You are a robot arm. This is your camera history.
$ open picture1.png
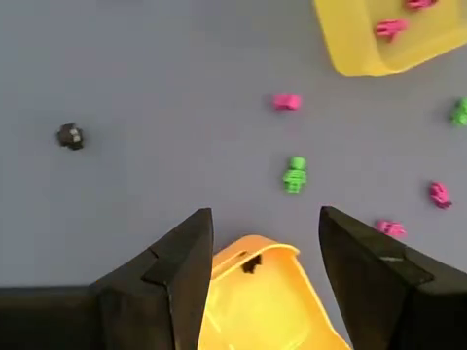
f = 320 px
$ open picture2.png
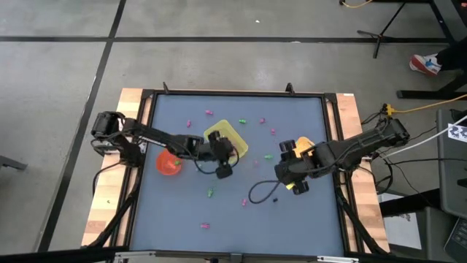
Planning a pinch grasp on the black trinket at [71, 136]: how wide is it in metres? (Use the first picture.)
about 0.018 m
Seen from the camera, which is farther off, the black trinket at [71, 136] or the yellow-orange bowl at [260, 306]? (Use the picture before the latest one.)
the yellow-orange bowl
